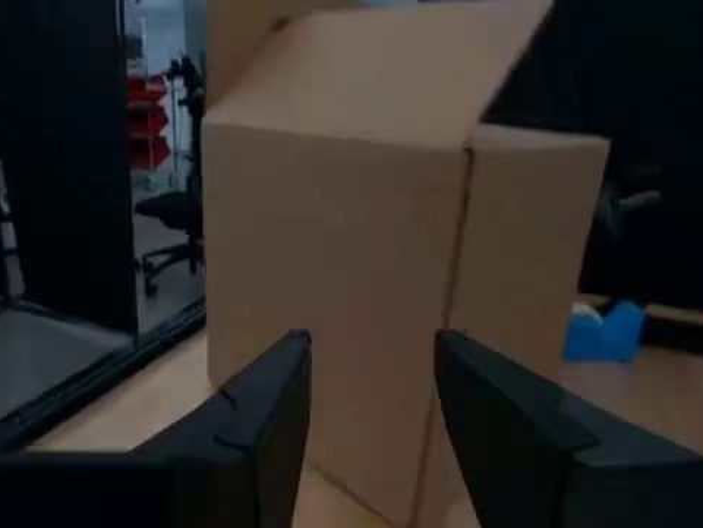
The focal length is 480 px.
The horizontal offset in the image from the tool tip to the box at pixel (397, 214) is 2.7 centimeters right.
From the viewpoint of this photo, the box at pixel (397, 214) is 25.6 centimeters away.
